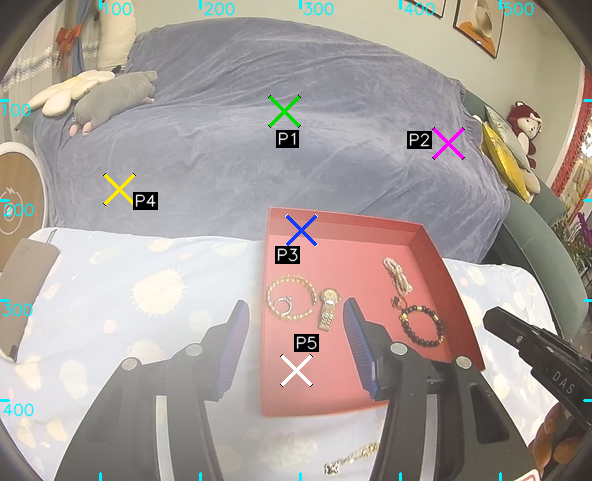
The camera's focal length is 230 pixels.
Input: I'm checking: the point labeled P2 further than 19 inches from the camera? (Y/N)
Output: Y
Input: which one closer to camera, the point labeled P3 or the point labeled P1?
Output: the point labeled P3
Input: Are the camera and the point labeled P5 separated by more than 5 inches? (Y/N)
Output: Y
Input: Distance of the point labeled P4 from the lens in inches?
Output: 23.7 inches
